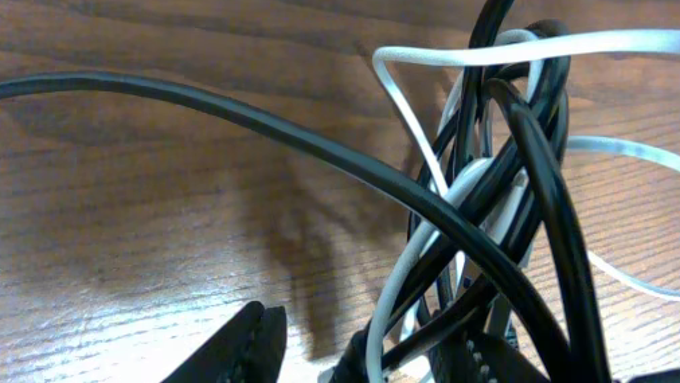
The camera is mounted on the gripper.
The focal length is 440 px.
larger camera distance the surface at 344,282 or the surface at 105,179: surface at 344,282
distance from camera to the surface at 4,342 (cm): 11.8
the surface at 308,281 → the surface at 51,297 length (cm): 7.2
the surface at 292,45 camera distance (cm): 13.9
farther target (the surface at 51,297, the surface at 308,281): surface at 308,281
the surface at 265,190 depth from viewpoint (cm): 14.0
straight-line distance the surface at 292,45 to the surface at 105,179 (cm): 6.8
